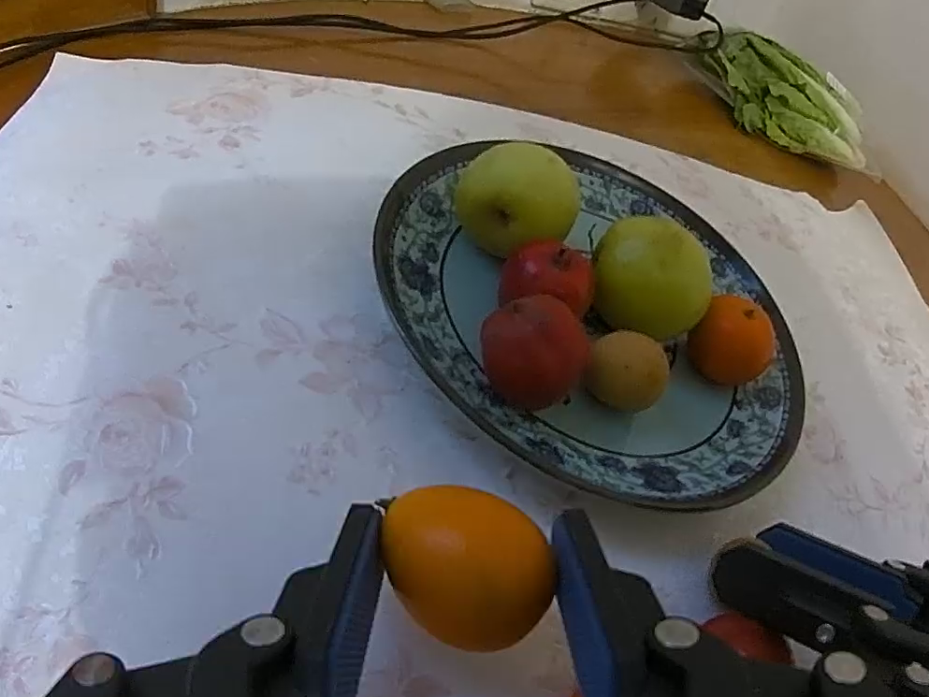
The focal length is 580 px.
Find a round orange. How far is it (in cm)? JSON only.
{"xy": [468, 561], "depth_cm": 10.4}
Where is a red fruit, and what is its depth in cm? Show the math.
Pixel: (535, 346)
Edges: (510, 302), (559, 400)
Apparent size = √((559 - 510)² + (400 - 302)²) = 110 px
True size ≈ 3.1 cm
Depth = focal length · true size / apparent size = 580 · 3.1 / 110 = 16.3 cm
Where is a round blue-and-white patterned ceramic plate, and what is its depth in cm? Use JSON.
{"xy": [707, 447], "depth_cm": 18.7}
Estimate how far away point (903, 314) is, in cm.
32.0
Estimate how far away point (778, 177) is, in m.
0.40
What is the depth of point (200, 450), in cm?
14.1
